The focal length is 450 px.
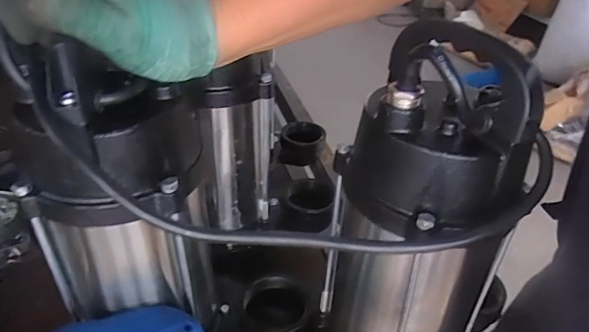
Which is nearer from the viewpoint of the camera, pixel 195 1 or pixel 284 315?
pixel 195 1

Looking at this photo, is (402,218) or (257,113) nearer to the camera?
(402,218)

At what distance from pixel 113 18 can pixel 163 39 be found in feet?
0.106

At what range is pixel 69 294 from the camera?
33.8 cm

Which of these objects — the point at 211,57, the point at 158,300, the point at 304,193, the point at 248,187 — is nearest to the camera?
the point at 211,57

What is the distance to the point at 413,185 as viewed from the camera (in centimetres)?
27.8

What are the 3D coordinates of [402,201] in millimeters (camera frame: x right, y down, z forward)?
(69, 23, 286)

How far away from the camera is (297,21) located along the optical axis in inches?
13.13

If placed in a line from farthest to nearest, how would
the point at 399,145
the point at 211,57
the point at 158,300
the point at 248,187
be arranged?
the point at 248,187 > the point at 158,300 > the point at 211,57 > the point at 399,145

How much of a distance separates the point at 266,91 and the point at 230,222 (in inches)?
6.41

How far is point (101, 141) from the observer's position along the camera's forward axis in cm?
26.6

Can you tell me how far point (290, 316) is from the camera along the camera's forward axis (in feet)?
1.581

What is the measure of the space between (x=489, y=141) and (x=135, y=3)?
0.723 ft

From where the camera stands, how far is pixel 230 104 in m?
0.436

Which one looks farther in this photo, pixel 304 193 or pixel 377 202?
pixel 304 193

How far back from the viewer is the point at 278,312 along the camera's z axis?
48.1cm

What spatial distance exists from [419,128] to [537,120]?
2.54 inches

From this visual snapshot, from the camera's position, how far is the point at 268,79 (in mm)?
449

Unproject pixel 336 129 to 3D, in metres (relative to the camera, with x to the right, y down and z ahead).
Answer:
(0.152, -0.133, 1.639)

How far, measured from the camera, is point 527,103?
250mm

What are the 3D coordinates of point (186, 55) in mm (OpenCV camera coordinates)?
(-70, -71, 292)

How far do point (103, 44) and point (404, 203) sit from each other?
0.662 ft

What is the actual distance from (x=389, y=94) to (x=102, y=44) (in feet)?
0.556
